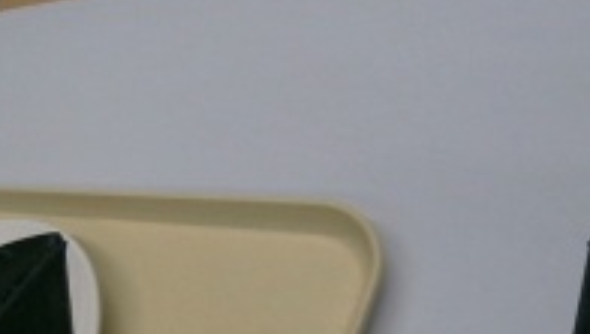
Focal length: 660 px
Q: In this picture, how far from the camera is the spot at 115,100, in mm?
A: The camera is 413 millimeters from the spot at 115,100.
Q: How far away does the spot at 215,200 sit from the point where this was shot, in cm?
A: 28.2 centimeters from the camera.
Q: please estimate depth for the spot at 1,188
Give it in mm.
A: Around 362 millimeters.
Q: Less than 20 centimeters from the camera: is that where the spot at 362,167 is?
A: no
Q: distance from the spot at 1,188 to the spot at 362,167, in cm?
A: Just about 20.8 centimeters.
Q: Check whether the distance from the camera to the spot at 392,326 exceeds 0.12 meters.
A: yes
